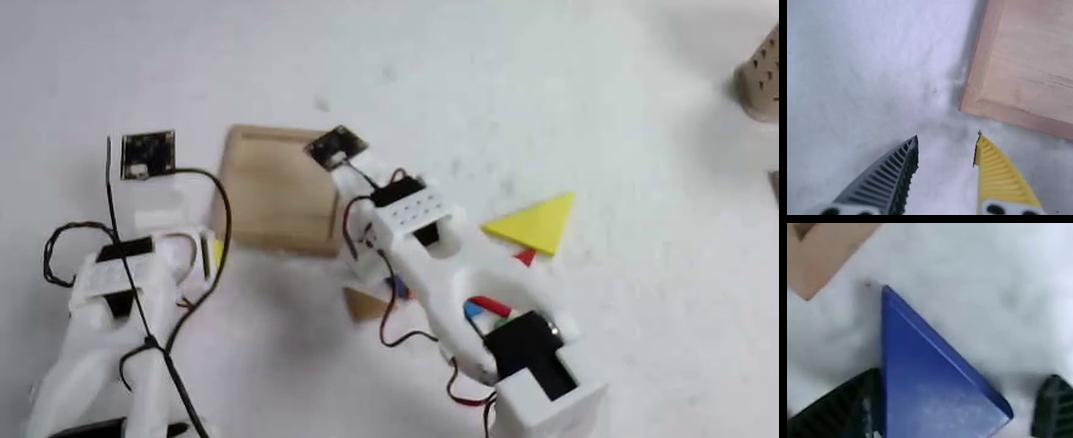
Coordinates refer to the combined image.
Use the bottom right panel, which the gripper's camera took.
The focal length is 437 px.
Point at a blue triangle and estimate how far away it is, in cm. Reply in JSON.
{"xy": [924, 398], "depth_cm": 11.3}
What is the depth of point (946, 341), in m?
0.11
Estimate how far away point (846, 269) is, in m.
0.11
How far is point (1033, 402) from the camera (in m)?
0.12
